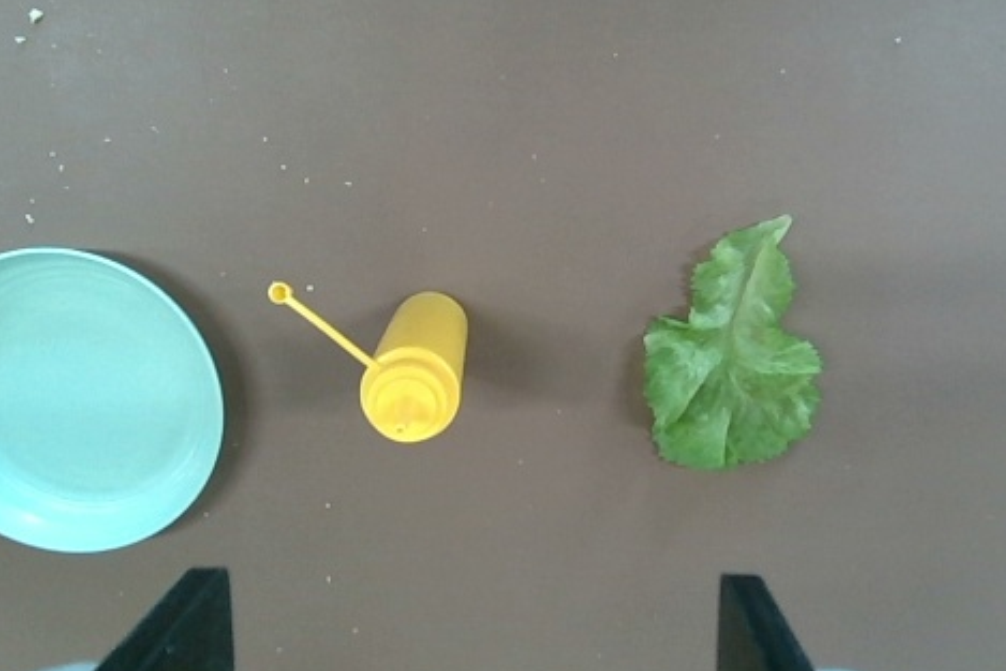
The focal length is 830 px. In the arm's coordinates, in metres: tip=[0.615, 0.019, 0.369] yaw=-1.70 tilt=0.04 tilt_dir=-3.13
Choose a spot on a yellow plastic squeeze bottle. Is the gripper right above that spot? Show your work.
Yellow plastic squeeze bottle: at (410, 384)
Going straight down, the gripper lands at: (511, 294)
Gap right in the picture ~ -0.043 m
Gap up in the picture ~ -0.017 m
Picture right, in the arm's axes = (cos(yaw), sin(yaw)) = (cos(-1.70), sin(-1.70)) = (-0.129, -0.992)
Picture up, in the arm's axes = (-sin(yaw), cos(yaw)) = (0.992, -0.129)
Move = gap right * picture right + gap up * picture up = -0.043 * (-0.129, -0.992) + (-0.017) * (0.992, -0.129) = (-0.011, 0.045) m
Target = tip + move = (0.615, 0.019) + (-0.011, 0.045) = (0.604, 0.064) m
Distance to move = sqrt((-0.011)**2 + 0.045**2) = 0.046 m
Lined up (within 0.02 m)? 0.046 >= 0.02, so no
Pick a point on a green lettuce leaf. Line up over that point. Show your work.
Green lettuce leaf: at (730, 378)
Going straight down, the gripper lands at: (511, 294)
Gap right in the picture ~ 0.139 m
Gap up in the picture ~ -0.055 m
Picture right, in the arm's axes = (cos(yaw), sin(yaw)) = (cos(-1.70), sin(-1.70)) = (-0.129, -0.992)
Picture up, in the arm's axes = (-sin(yaw), cos(yaw)) = (0.992, -0.129)
Move = gap right * picture right + gap up * picture up = 0.139 * (-0.129, -0.992) + (-0.055) * (0.992, -0.129) = (-0.072, -0.131) m
Target = tip + move = (0.615, 0.019) + (-0.072, -0.131) = (0.543, -0.112) m
Distance to move = sqrt((-0.072)**2 + (-0.131)**2) = 0.149 m
Lined up before moving (within 0.02 m)? 0.149 >= 0.02, so no
